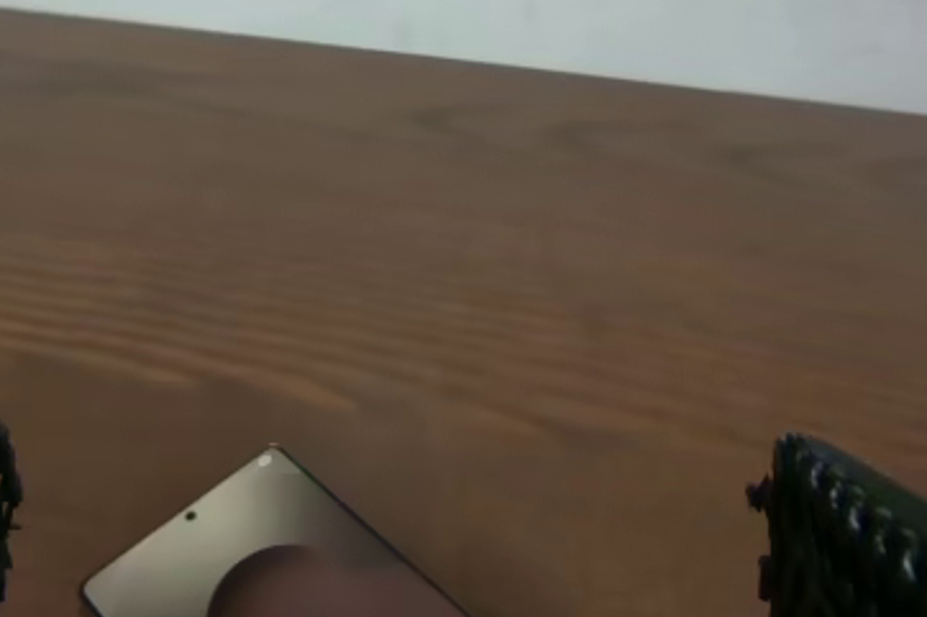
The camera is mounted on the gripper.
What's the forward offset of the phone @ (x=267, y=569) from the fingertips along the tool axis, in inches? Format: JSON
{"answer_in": 4.0}
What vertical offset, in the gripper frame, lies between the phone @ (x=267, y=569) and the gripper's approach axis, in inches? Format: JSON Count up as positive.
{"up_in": -5.6}
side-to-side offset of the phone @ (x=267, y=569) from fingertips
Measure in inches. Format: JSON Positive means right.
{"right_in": -1.7}
